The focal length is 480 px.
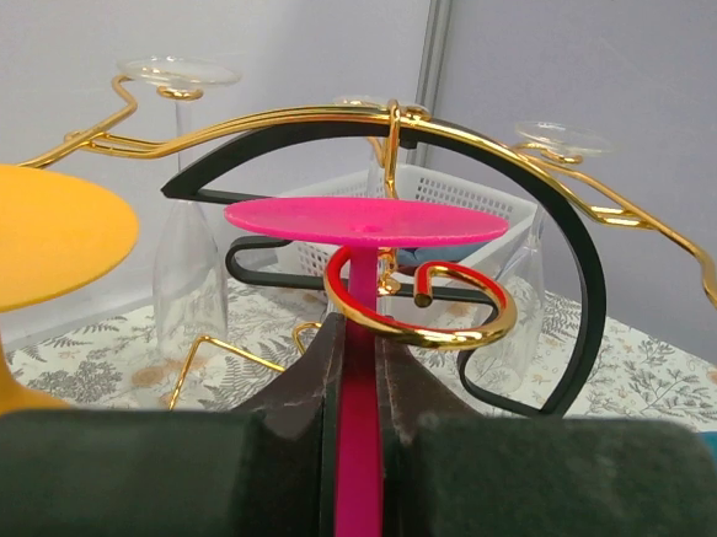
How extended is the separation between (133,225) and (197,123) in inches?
18.55

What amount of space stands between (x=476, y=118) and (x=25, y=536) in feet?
2.66

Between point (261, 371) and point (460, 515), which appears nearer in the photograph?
point (460, 515)

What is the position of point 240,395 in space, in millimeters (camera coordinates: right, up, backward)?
(-109, -117, -445)

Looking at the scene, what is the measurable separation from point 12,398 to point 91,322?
0.43 metres

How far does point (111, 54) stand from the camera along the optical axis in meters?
0.46

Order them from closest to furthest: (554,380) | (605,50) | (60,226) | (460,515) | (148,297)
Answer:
(460,515) → (60,226) → (554,380) → (148,297) → (605,50)

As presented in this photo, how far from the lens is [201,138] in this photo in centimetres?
19.8

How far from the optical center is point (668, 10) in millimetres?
558

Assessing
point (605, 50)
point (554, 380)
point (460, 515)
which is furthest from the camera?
point (605, 50)

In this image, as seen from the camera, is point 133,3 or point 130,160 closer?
point 133,3

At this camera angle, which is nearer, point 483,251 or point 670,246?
point 483,251

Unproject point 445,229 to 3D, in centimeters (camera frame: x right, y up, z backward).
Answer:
(2.1, 0.9, -11.4)

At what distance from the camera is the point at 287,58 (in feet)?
1.95

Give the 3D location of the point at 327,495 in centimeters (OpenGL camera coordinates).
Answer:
(-0.4, -2.8, -5.9)

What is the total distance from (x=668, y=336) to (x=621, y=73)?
1.184 ft

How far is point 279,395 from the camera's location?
0.09 meters

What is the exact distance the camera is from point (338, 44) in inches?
25.31

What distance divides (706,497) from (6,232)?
0.13m

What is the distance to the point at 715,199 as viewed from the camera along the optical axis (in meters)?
0.57

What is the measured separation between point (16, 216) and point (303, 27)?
56.1cm

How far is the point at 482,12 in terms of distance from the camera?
2.338 feet

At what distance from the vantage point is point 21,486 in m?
0.03
